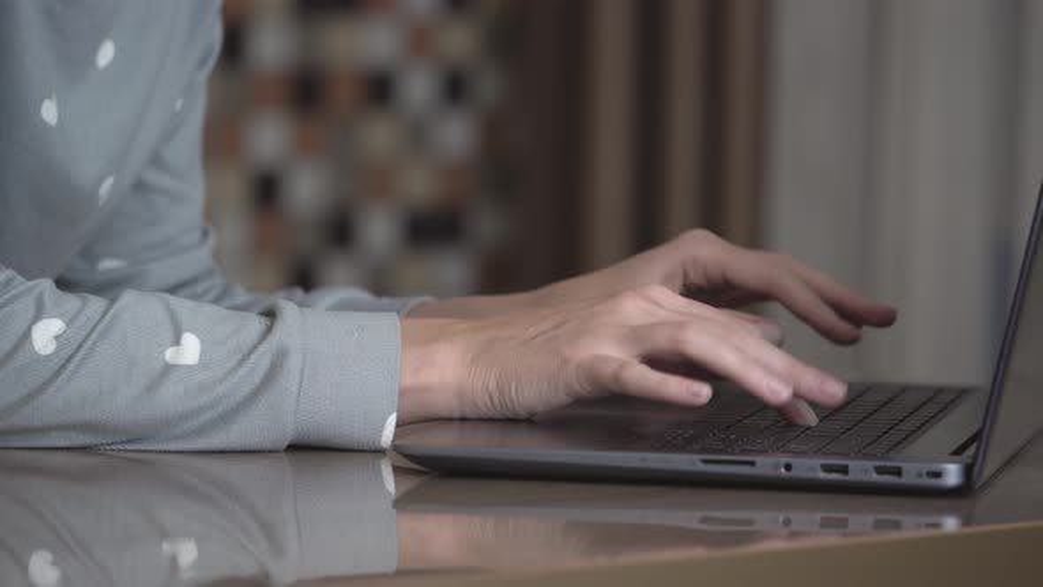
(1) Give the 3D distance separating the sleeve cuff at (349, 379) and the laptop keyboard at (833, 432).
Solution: around 218 mm
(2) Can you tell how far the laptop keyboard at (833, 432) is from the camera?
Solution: around 1032 mm
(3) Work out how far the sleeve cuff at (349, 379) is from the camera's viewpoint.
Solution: around 1060 mm
